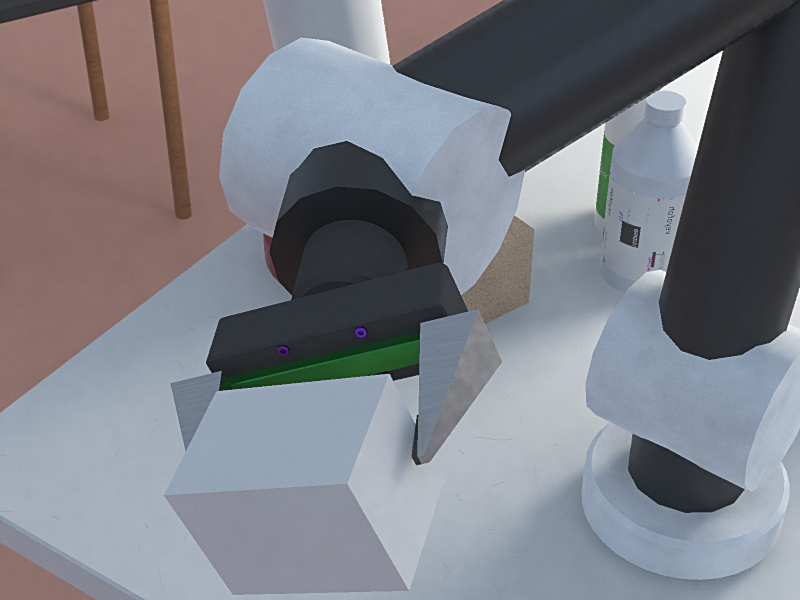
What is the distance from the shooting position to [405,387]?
100.5cm

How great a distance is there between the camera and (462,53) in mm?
637

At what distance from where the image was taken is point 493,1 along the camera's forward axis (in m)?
2.989

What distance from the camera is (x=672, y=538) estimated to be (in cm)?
84.3

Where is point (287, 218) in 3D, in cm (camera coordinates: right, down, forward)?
(-4.9, -3.6, 59.4)

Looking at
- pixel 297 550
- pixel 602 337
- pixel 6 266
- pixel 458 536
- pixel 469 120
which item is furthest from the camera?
pixel 6 266

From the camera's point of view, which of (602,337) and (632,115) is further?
(632,115)

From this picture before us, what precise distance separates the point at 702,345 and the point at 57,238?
1.677m

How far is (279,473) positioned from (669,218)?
64.1 cm

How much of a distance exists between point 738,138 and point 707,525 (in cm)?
25.6

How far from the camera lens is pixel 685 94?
4.414 feet

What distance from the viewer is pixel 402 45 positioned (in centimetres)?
282.7

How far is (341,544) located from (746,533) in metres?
0.447

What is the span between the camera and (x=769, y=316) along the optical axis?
78.0 centimetres

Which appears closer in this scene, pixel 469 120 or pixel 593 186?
pixel 469 120

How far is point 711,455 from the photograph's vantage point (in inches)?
31.53

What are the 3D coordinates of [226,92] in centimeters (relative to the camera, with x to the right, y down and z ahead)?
(-34.0, -40.7, 267.1)

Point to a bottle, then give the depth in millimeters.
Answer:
(646, 192), 1031 millimeters
